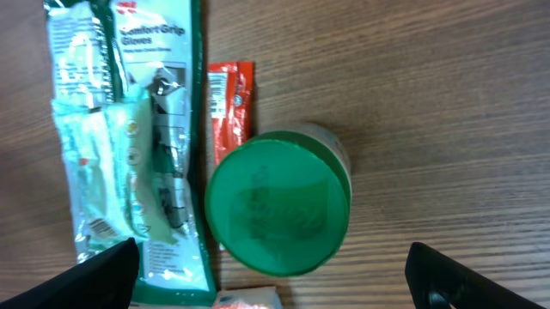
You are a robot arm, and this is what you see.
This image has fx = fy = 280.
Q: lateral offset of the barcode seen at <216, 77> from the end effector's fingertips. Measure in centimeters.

4.0 centimeters to the left

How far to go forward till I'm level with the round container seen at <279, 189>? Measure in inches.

1.2 inches

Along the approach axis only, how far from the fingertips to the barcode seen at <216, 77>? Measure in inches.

5.2 inches

